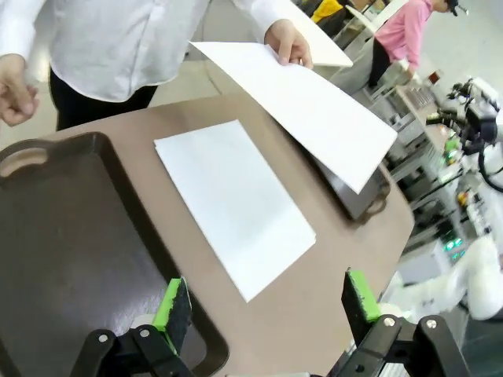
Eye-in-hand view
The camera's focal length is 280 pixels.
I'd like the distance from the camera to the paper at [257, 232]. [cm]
50.2
